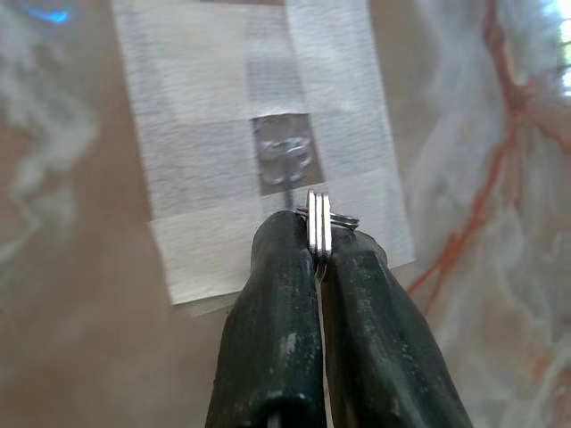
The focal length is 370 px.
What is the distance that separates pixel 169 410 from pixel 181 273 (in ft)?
0.154

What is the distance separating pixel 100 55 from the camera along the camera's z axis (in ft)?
0.324

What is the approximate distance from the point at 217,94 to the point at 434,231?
0.110 meters

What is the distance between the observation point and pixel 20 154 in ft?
0.308

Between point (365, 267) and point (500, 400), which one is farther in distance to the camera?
point (500, 400)

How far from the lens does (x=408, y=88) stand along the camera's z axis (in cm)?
14.6

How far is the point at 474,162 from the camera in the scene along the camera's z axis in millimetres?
168

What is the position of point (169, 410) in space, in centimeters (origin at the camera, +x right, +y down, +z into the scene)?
(-4.0, 6.7, 11.8)

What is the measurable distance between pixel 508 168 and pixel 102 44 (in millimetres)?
182

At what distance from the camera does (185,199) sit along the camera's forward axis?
0.112 metres

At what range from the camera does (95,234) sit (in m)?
0.103

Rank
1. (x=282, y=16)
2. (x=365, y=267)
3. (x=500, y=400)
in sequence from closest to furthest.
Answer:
(x=365, y=267), (x=282, y=16), (x=500, y=400)

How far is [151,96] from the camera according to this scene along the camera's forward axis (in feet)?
0.345

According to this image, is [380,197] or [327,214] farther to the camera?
[380,197]

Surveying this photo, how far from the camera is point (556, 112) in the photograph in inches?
7.59

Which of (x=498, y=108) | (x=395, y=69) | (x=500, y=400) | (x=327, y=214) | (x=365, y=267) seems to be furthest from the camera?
(x=500, y=400)

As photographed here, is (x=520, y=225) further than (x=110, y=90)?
Yes

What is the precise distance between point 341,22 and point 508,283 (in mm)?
158

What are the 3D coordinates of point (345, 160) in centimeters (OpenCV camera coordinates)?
(2.1, -1.9, 13.6)

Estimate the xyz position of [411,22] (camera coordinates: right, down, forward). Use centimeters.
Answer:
(4.9, -7.4, 14.3)

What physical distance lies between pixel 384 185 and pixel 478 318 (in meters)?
0.096

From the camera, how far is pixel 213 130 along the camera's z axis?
11.4 cm

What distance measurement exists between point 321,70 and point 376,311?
0.306ft
